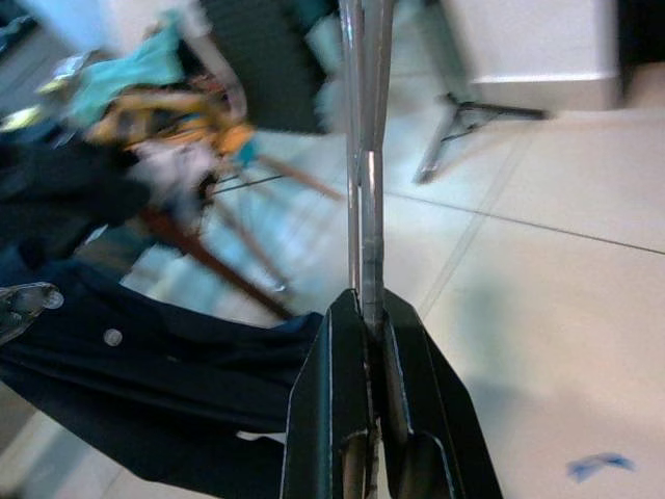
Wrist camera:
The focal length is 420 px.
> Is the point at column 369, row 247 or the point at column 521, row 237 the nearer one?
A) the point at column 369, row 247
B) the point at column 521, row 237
A
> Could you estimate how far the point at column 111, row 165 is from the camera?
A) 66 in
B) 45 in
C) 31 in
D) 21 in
C
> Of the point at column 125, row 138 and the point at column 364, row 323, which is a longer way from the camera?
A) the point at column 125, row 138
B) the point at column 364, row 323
A
